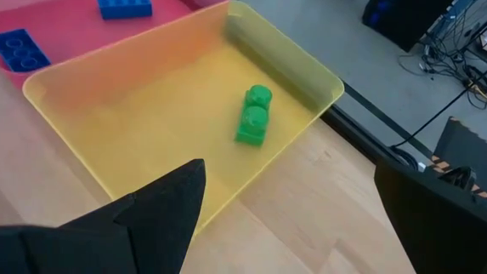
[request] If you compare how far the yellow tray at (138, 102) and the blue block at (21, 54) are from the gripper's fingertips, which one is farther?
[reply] The blue block.
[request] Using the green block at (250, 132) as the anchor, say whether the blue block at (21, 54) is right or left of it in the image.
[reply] Left.
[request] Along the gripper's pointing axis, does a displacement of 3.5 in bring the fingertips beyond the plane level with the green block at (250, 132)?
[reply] No.
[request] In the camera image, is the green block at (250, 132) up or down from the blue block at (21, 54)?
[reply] Down.
